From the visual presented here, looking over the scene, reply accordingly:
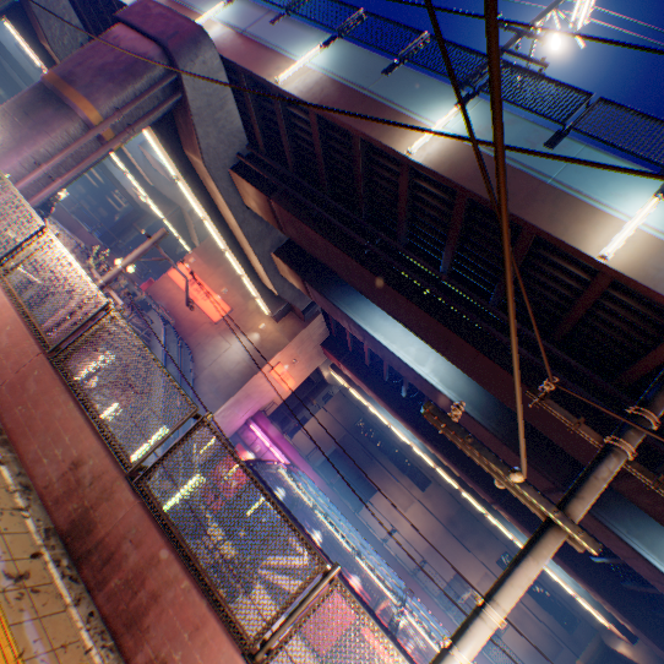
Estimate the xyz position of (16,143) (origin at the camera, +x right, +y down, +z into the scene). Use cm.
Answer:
(-918, -546, 1167)

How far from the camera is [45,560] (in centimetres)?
437

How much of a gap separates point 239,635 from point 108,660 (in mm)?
1373

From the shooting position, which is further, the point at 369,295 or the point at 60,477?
the point at 369,295

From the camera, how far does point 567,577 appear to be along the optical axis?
84.2 feet

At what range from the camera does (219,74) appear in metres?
13.4

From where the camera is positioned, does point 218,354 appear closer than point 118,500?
No

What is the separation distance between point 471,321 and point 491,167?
3.97m

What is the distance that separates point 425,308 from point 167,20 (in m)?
12.4

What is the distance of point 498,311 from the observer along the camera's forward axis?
10.9 meters

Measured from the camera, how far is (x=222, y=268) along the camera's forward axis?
3072cm

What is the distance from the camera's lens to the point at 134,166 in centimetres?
2848

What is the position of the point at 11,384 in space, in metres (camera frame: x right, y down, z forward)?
(-4.83, 0.79, 5.91)

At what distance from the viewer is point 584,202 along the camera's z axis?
328 inches

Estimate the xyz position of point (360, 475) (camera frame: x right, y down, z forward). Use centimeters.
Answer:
(356, 1779, 4772)

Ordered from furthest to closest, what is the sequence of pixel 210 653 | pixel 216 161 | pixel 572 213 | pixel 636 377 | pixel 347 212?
pixel 216 161, pixel 347 212, pixel 636 377, pixel 572 213, pixel 210 653

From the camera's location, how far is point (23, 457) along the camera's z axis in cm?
534

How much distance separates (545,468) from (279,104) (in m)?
15.4

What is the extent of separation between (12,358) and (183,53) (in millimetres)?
10897

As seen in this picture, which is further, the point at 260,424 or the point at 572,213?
the point at 260,424

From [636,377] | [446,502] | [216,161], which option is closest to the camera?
[636,377]

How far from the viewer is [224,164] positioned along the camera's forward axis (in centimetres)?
1552

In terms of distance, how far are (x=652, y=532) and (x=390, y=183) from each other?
14.2 meters
